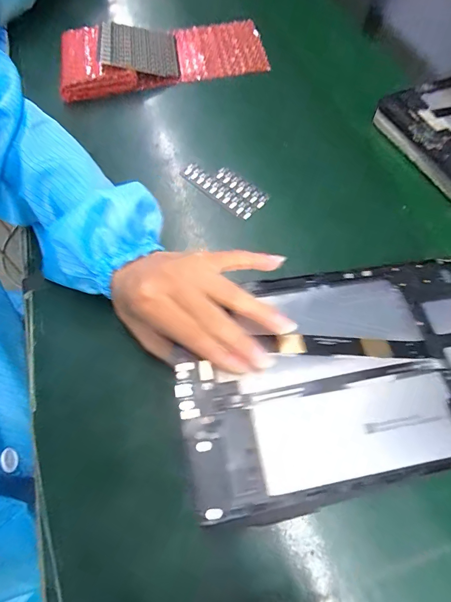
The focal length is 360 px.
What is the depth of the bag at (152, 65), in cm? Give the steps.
Edges: (60, 67), (260, 34)
Actual span: about 27.5 cm
Apparent span = sqrt((260 - 60)^2 + (67 - 34)^2) = 203 px
Distance = focal length * actual span / apparent span = 360 * 27.5 / 203 = 48.8 cm
